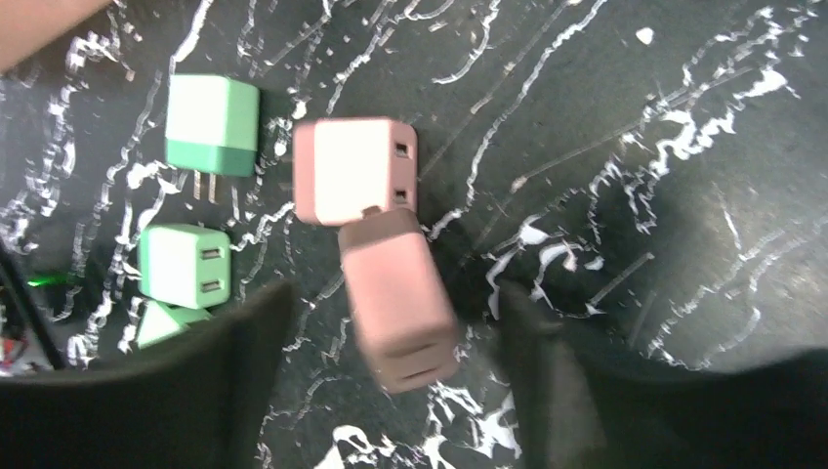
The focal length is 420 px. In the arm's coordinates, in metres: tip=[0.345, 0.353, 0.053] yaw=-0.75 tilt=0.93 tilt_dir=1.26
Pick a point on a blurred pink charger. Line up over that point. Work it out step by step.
Blurred pink charger: pixel (395, 293)
Spot straight below the gripper: (392, 288)
Error right in the picture: about 0.011 m
Error up in the picture: about 0.002 m
Picture right, in the arm's axes = (cos(yaw), sin(yaw)) = (cos(-0.75), sin(-0.75)) = (0.732, -0.682)
Picture up, in the arm's axes = (-sin(yaw), cos(yaw)) = (0.682, 0.732)
Move = error right * picture right + error up * picture up = 0.011 * (0.732, -0.682) + 0.002 * (0.682, 0.732) = (0.009, -0.006) m
Target = tip + move = (0.345, 0.353) + (0.009, -0.006) = (0.354, 0.347) m
Length of the move = sqrt(0.009^2 + (-0.006)^2) = 0.011 m
Lined up already (within 0.02 m)? 0.011 < 0.02, so yes
